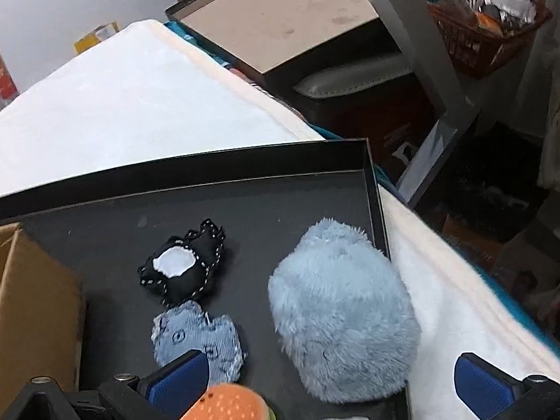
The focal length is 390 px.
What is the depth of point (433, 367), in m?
0.22
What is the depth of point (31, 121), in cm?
41.5
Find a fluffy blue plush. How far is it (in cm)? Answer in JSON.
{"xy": [346, 325], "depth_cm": 16.9}
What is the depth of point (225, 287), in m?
0.26
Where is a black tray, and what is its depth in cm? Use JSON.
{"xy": [101, 225], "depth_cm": 29.0}
